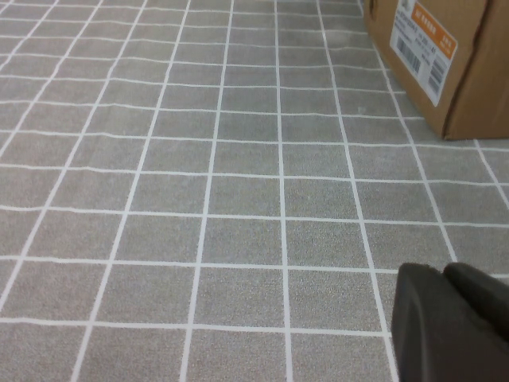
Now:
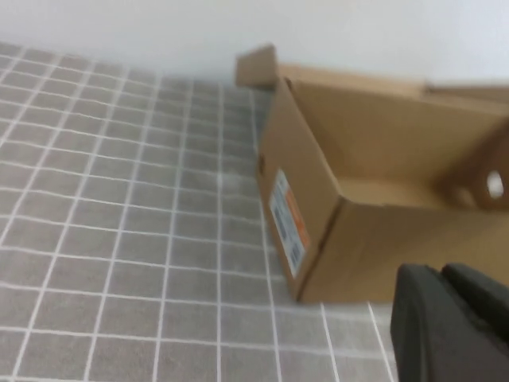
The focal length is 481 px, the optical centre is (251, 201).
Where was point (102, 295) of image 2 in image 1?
[213, 141]
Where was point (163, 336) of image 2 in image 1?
[286, 174]
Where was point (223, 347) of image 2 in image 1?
[358, 182]
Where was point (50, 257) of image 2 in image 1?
[152, 111]
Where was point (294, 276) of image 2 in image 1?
[437, 103]
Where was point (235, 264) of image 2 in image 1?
[357, 108]
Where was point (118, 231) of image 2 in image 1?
[220, 87]
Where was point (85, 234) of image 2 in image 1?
[185, 90]
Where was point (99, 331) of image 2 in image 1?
[214, 171]
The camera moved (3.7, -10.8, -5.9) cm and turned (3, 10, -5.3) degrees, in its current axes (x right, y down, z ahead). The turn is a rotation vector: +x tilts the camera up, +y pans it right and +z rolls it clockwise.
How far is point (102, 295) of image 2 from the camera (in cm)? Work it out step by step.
Match in image 1: (213, 141)
Lens distortion: small
Corrected for the turn = (213, 141) rotated by (-3, -10, 5.3) degrees = (132, 158)
Disparity in y = 158 - 295 = -137 px
Pixels from centre = 158 - 201 = -43 px
Depth = (focal length × move down - pixels from centre × move ahead) / disparity = (481 × (-10.8) - (-43) × (-5.9)) / (-137) = (-5194.8 - 253.7) / (-137) = -5448.5 / (-137) = 39.8 cm
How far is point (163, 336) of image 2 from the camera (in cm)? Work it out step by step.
Match in image 1: (286, 174)
Lens distortion: small
Corrected for the turn = (286, 174) rotated by (-3, -10, 5.3) degrees = (203, 199)
Disparity in y = 199 - 336 = -137 px
Pixels from centre = 199 - 201 = -2 px
Depth = (focal length × move down - pixels from centre × move ahead) / disparity = (481 × (-10.8) - (-2) × (-5.9)) / (-137) = (-5194.8 - 11.8) / (-137) = -5206.6 / (-137) = 38.0 cm
